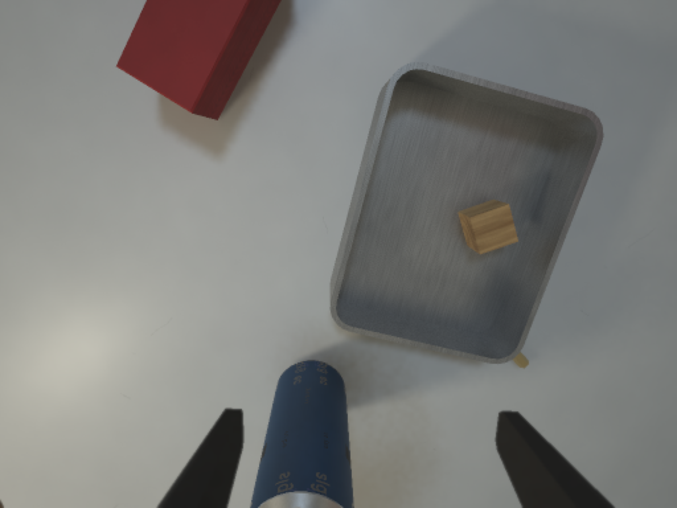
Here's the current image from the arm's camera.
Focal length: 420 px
1. Which of the block at 488,226 and the can at 306,442 is at the greater distance from the camera?
the block
2. what's the real distance the block at 488,226 to the tray at 440,176
~4.7 centimeters
3. Is the tray at 440,176 at less than 50 centimeters from the camera?
yes
4. What is the depth value of the spot at pixel 492,504?
~35.6 centimeters
5. closer to camera: the spot at pixel 284,314 or the spot at pixel 199,42?
the spot at pixel 199,42
6. If you stretched a string from the spot at pixel 515,335 straight to the can at 306,442, how long would it be?
~15.2 centimeters
7. Let me know the depth of the spot at pixel 107,68.
~26.7 centimeters
8. Tell me how far into the scene the spot at pixel 656,242 sits, measured from the camera.
~30.3 centimeters
